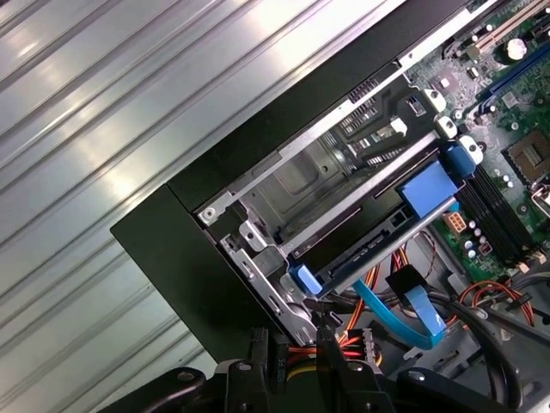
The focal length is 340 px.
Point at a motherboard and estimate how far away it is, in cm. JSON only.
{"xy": [490, 72], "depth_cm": 32.6}
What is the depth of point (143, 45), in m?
0.328
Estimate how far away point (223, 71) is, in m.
0.333
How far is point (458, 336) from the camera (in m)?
0.289
